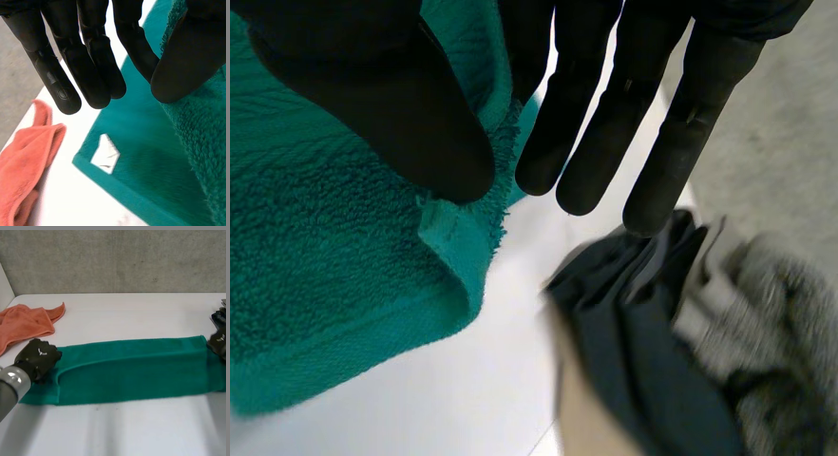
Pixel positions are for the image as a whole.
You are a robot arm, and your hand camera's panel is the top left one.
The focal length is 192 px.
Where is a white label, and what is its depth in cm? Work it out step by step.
Location: (106, 153)
Endpoints: (100, 168), (111, 141)
Size in pixels = √((111 - 100)² + (168 - 141)²) = 29 px
Actual size ≈ 3.9 cm
Depth = focal length · actual size / size in pixels = 192 · 3.9 / 29 = 25.8 cm
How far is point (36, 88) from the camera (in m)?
0.661
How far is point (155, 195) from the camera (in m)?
0.183
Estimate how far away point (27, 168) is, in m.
0.325
